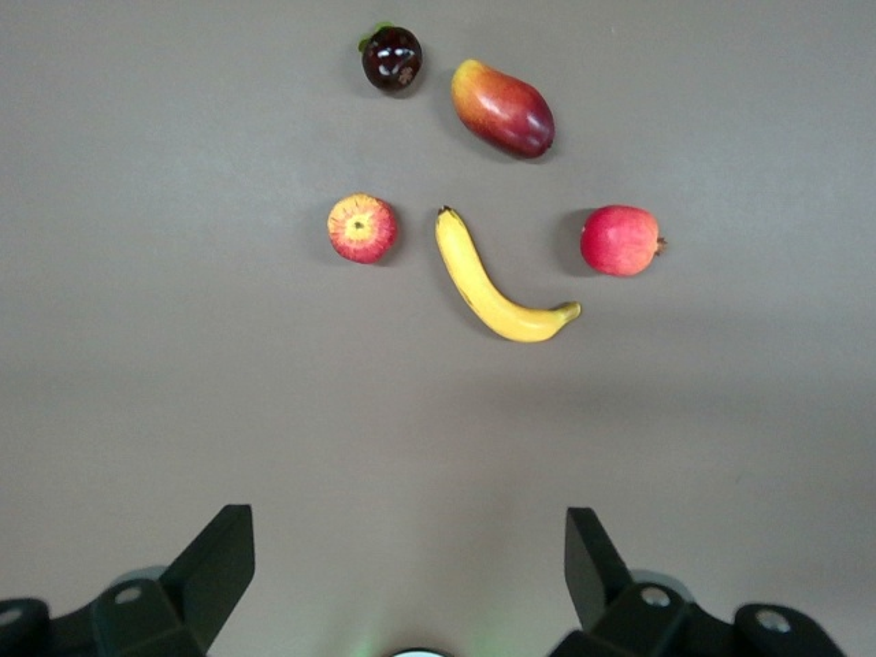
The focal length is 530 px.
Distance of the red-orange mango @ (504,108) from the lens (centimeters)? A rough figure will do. 52
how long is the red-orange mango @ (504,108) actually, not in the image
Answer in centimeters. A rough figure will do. 12
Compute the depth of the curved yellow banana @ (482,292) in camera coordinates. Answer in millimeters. 573
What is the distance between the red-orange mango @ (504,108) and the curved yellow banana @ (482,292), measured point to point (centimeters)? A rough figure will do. 19
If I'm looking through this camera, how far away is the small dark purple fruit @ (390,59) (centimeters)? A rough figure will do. 52
